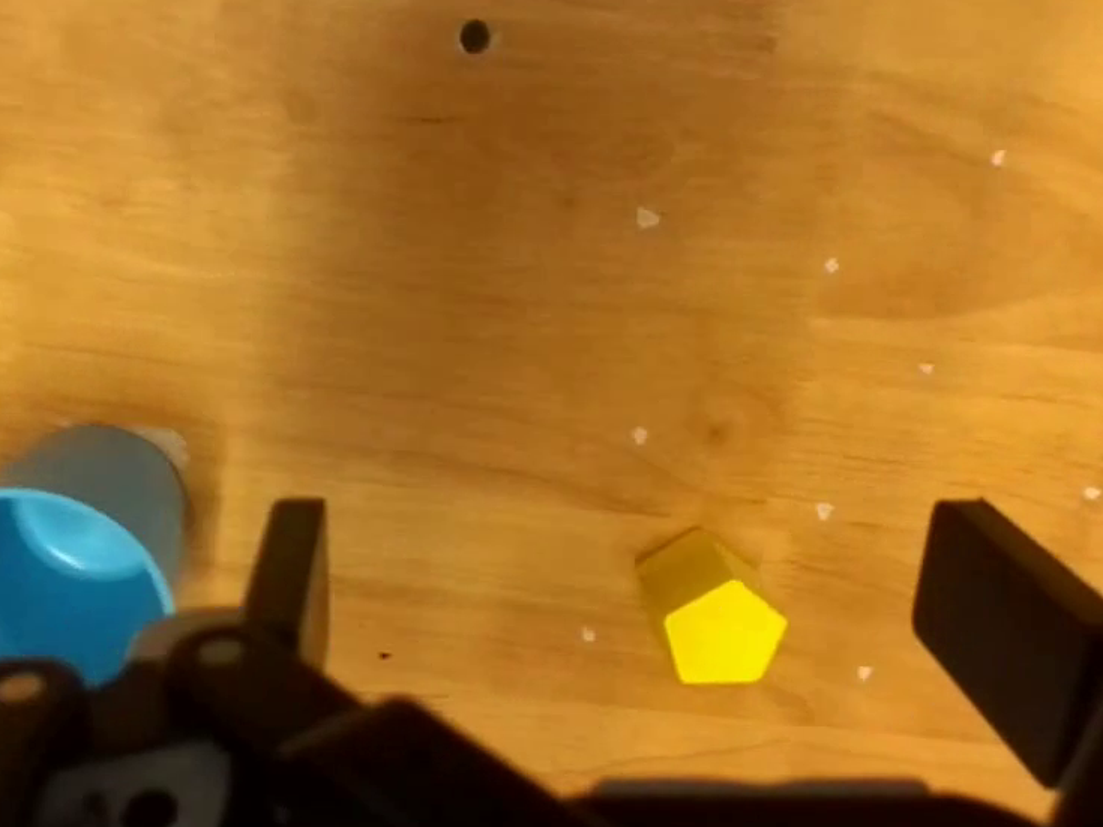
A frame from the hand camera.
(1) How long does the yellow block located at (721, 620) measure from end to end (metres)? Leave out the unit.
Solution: 0.054
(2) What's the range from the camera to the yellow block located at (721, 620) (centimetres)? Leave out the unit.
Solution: 35.4
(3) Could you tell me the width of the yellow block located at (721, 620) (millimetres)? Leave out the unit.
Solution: 31
